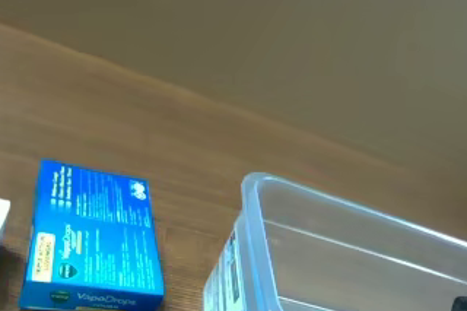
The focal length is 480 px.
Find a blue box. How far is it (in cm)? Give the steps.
Pixel: (94, 262)
Edges: (32, 233), (156, 251)
Apparent size = √((156 - 32)² + (251 - 233)²) = 125 px
Physical size ≈ 7.8 cm
Depth = focal length · physical size / apparent size = 480 · 7.8 / 125 = 30.0 cm
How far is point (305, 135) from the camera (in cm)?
66.6
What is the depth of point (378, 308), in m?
0.381
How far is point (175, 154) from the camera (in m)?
0.485
